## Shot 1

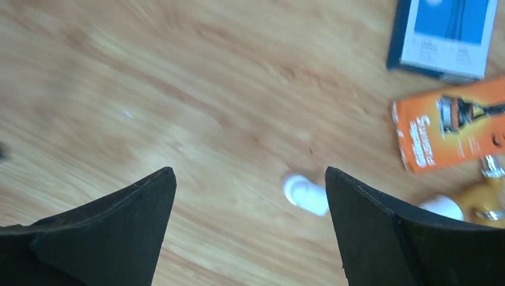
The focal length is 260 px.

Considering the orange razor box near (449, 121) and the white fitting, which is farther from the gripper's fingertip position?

orange razor box

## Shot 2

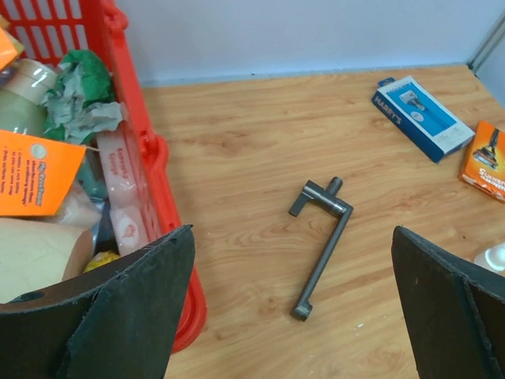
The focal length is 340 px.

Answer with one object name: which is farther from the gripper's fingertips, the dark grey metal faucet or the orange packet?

dark grey metal faucet

